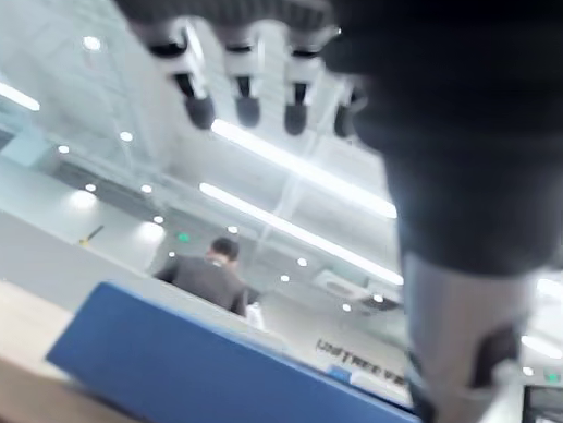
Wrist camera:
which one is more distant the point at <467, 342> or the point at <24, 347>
point at <24, 347>
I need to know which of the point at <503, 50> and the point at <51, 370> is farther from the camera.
point at <51, 370>
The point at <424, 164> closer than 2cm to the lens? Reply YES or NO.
NO
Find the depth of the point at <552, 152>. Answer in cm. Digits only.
4.1
